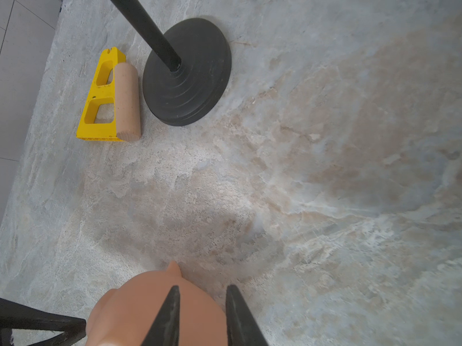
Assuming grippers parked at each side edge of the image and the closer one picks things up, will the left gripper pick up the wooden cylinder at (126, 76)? yes
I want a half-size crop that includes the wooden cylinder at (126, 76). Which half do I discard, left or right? right
